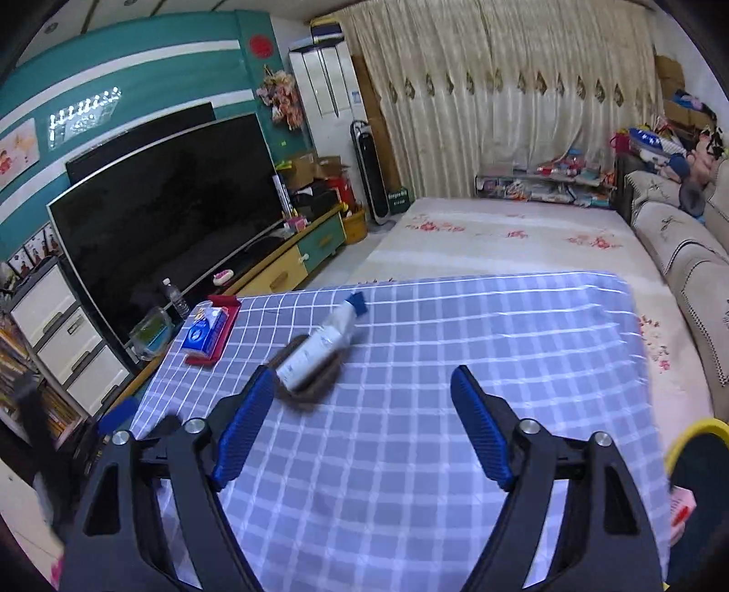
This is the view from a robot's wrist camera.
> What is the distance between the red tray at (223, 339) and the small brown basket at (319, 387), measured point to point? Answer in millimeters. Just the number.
195
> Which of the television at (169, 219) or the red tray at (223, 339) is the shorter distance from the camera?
red tray
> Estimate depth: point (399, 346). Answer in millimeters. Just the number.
295
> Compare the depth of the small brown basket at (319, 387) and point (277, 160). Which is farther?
point (277, 160)
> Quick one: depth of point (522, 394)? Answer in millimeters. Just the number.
212
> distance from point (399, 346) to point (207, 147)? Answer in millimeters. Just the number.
1666
